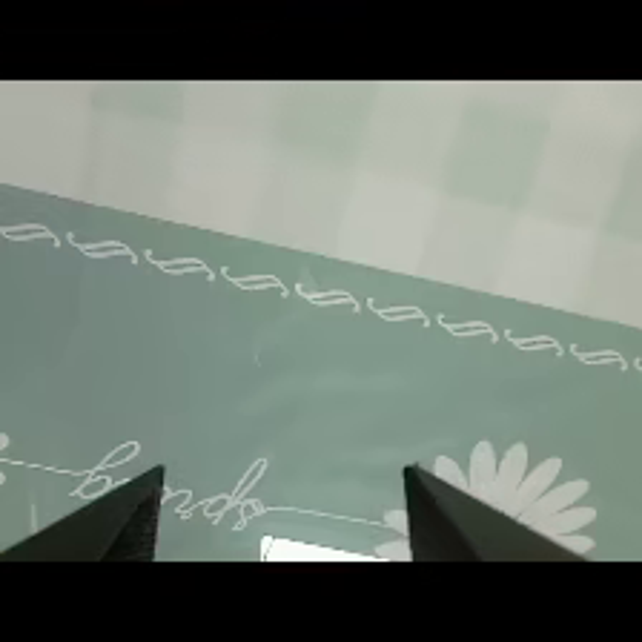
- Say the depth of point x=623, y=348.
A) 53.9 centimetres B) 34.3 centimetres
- B
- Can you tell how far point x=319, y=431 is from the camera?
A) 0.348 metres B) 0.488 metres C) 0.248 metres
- A
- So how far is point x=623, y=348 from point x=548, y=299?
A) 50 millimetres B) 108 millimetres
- A
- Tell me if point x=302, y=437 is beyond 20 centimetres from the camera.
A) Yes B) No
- A
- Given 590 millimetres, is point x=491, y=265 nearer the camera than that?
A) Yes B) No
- A
